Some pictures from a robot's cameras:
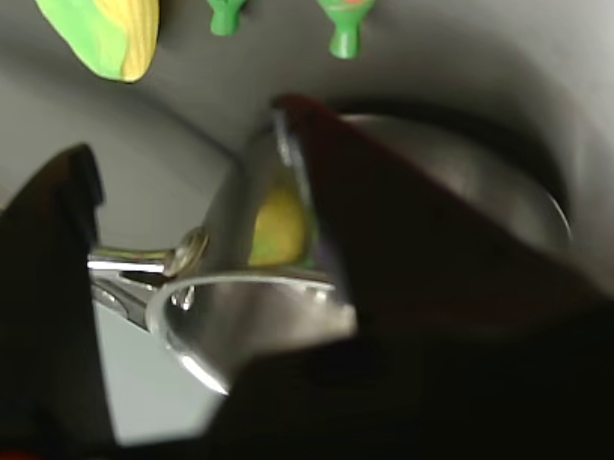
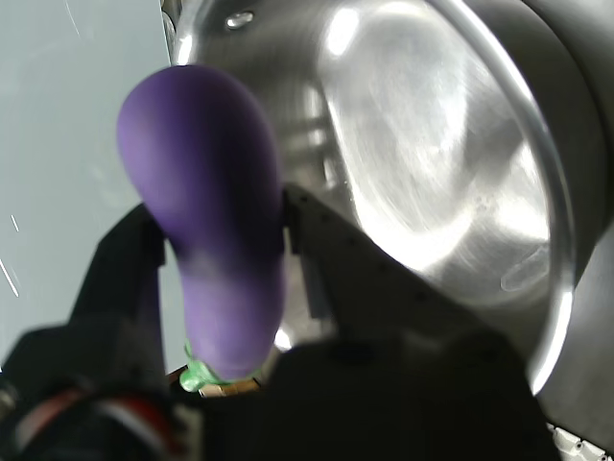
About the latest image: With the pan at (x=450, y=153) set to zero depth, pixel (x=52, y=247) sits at 174 mm.
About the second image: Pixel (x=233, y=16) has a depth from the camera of 168 mm.
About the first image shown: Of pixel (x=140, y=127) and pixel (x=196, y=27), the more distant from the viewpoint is pixel (x=140, y=127).
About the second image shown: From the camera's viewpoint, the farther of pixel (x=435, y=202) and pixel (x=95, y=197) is pixel (x=95, y=197).
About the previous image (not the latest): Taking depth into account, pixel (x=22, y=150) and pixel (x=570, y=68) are 356 mm apart.
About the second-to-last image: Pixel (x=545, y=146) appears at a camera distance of 277 mm.
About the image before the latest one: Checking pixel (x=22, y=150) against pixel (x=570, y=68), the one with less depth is pixel (x=570, y=68).
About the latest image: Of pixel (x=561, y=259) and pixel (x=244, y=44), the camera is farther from pixel (x=244, y=44).
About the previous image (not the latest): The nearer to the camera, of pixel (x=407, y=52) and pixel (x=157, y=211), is pixel (x=407, y=52).
